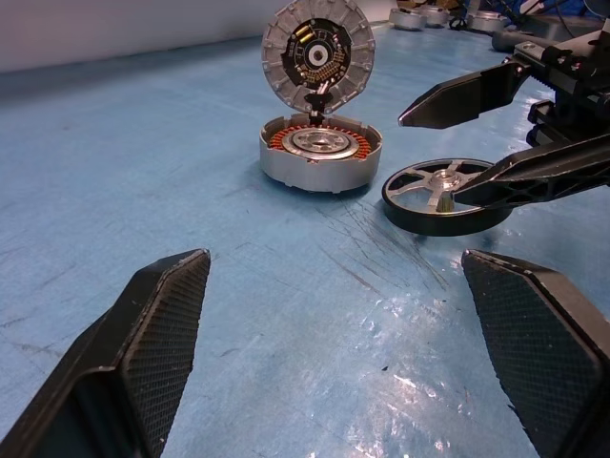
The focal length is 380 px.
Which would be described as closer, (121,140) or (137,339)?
(137,339)

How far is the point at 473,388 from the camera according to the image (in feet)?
0.540

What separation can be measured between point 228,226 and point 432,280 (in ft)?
0.428

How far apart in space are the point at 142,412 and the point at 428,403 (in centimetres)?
13.0

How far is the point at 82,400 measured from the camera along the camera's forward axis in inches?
2.26

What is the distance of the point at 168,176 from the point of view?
0.297 m

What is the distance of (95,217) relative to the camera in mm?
248

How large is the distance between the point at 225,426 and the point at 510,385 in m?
0.107

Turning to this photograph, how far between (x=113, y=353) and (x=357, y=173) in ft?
0.772

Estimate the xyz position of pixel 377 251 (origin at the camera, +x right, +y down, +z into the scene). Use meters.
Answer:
(0.045, 0.011, 0.234)

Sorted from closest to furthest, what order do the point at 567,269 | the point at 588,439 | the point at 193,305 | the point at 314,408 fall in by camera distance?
1. the point at 588,439
2. the point at 193,305
3. the point at 314,408
4. the point at 567,269

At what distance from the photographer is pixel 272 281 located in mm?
208

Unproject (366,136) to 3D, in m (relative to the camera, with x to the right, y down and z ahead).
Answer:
(0.051, -0.079, 0.310)

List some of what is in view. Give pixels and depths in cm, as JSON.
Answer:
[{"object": "lid", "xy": [317, 49], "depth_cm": 30.0}, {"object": "spoked rotor", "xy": [440, 194], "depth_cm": 24.6}, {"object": "motor housing", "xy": [321, 154], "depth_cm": 27.6}]

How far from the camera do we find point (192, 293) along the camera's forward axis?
3.58 inches

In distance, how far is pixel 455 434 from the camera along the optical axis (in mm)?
149

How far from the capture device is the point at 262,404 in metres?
0.153

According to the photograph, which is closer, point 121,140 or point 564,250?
point 564,250
